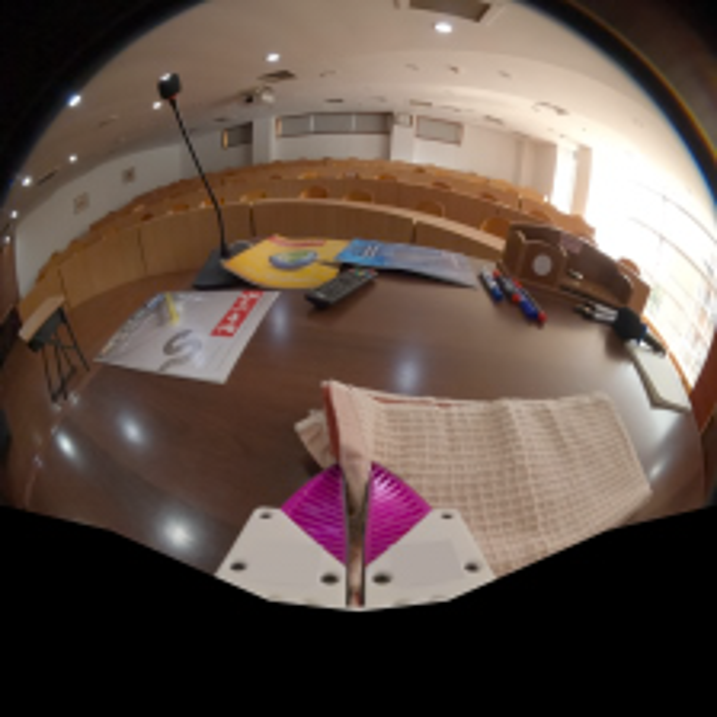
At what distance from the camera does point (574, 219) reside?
2599 mm

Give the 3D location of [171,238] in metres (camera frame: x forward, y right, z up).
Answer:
(2.525, -2.220, 1.408)

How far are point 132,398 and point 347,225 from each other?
2.117 meters

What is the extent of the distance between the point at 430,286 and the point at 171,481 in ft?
1.558

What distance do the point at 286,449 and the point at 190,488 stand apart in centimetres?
9.4

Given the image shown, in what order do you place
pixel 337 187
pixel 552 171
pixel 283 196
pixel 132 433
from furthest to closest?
1. pixel 552 171
2. pixel 283 196
3. pixel 337 187
4. pixel 132 433

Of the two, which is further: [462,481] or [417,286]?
[417,286]

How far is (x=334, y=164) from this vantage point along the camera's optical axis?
4.432 meters

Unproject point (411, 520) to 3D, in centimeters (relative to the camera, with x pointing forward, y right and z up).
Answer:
(9.4, 2.0, -6.3)

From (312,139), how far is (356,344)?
24.099 feet

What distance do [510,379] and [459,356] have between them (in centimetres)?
7.0

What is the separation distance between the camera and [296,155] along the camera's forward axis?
5.507m

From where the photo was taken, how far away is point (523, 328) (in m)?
0.389

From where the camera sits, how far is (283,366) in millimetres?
303

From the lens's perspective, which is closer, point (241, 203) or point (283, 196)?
point (241, 203)

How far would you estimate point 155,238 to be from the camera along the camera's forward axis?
2.502m

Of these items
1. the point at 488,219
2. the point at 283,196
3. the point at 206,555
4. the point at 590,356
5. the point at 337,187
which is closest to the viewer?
the point at 206,555

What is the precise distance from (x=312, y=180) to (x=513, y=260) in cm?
342.1

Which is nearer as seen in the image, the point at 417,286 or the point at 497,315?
the point at 497,315

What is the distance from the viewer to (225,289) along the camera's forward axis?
1.464 feet

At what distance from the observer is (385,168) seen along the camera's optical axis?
420.0 centimetres

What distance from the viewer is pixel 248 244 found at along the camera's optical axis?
21.81 inches

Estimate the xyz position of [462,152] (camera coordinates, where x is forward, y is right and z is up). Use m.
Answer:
(4.843, 2.411, 4.782)
